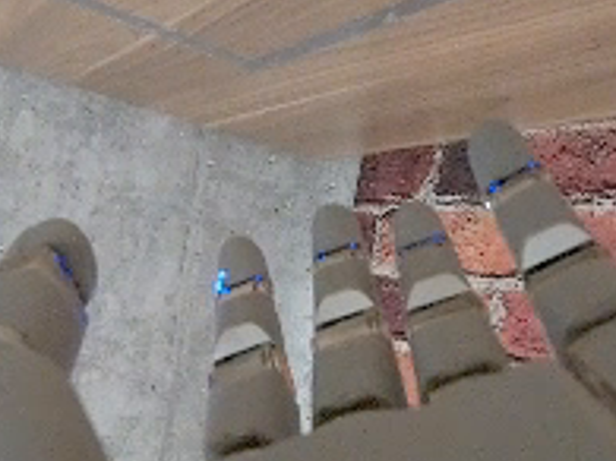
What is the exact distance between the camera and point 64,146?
0.720 meters

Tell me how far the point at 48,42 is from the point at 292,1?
25.0 cm

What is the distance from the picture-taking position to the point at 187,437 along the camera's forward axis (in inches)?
31.80

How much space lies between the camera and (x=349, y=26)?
49.6 cm

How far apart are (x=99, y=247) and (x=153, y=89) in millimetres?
168

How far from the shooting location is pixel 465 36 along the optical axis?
49.1 centimetres

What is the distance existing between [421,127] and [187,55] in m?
0.254

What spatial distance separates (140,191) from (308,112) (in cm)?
20.9

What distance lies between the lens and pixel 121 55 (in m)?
0.605

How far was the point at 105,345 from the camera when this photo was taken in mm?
745

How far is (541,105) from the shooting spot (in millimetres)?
609

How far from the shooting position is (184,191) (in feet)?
2.652

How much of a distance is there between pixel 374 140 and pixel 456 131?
10.5 centimetres

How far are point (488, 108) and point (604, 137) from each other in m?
0.097

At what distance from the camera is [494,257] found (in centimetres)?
68.9

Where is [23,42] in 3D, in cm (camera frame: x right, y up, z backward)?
(-25.1, 15.1, -60.0)

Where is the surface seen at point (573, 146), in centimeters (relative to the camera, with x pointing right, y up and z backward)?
(23.0, 6.7, -64.7)

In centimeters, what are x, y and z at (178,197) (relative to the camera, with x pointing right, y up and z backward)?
(-15.2, 3.5, -80.4)
